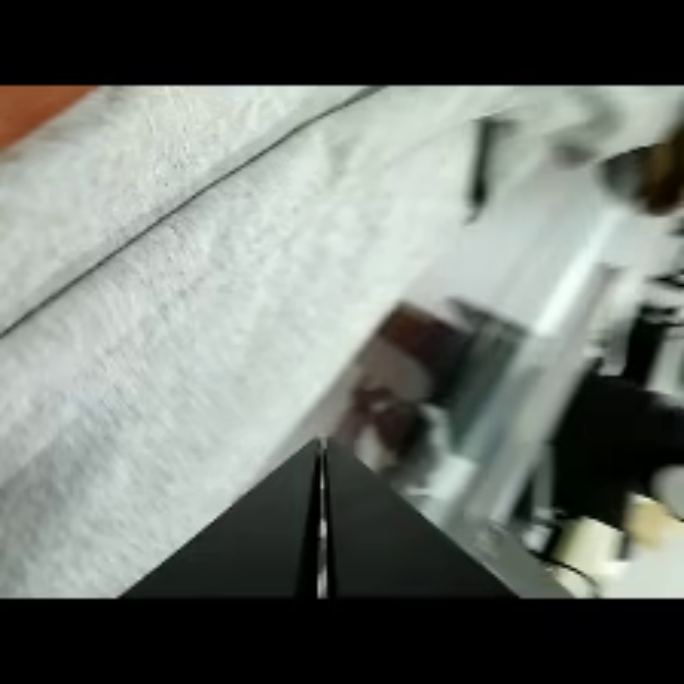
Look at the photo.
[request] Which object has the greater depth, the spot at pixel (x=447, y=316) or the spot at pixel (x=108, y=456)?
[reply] spot at pixel (x=447, y=316)
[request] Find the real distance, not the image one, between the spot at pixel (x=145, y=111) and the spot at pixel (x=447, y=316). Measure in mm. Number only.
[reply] 283
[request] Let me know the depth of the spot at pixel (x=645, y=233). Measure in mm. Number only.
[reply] 821
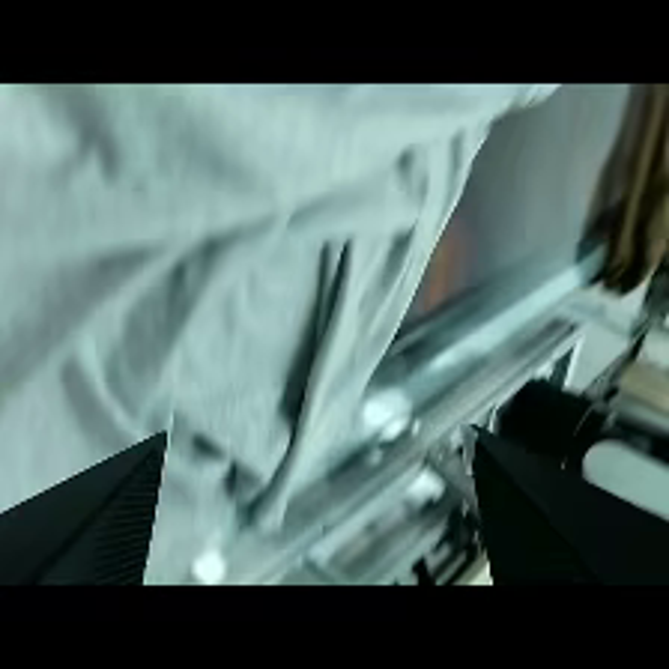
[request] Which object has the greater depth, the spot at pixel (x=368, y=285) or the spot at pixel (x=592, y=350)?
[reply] spot at pixel (x=592, y=350)
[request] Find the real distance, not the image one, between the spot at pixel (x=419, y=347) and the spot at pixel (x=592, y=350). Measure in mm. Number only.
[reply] 516
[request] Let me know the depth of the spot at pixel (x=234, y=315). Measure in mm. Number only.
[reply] 396
